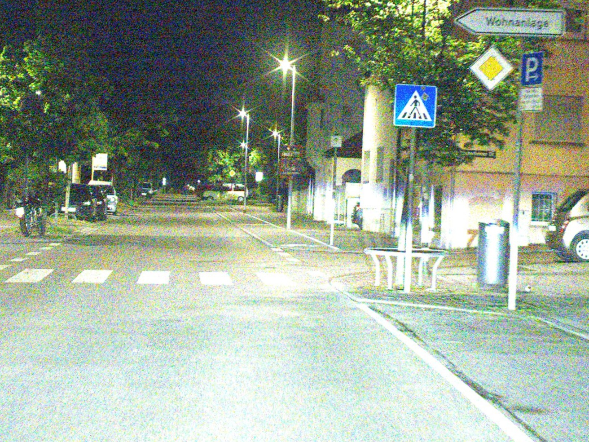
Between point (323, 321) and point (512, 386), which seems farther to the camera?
point (323, 321)

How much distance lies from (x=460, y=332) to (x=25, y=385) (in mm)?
6288

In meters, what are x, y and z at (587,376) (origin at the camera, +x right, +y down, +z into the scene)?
(2.48, 1.31, 13.04)

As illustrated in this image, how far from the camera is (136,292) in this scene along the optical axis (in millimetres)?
21732

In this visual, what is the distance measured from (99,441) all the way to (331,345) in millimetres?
6144

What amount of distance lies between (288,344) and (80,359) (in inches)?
93.9

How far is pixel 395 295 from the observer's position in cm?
2154

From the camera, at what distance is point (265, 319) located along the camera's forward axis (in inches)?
701

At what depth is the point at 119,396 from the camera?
11123 mm

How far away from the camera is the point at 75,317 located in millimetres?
17435

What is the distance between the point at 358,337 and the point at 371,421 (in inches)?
227

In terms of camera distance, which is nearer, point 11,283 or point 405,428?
point 405,428

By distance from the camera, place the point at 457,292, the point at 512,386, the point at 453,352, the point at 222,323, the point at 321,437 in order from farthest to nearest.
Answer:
the point at 457,292
the point at 222,323
the point at 453,352
the point at 512,386
the point at 321,437

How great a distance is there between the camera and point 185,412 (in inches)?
411

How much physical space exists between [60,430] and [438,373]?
4.28m

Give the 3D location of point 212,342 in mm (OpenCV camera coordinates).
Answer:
(-807, 1180, 15084)

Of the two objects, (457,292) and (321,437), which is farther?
(457,292)

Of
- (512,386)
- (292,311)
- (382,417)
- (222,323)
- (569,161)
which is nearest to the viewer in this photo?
(382,417)

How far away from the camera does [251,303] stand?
788 inches

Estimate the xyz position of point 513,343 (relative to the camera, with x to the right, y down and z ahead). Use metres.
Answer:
(2.24, 1.24, 15.73)

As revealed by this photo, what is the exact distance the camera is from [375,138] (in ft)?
186

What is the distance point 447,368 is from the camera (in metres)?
13.3

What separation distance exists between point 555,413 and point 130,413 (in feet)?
9.67
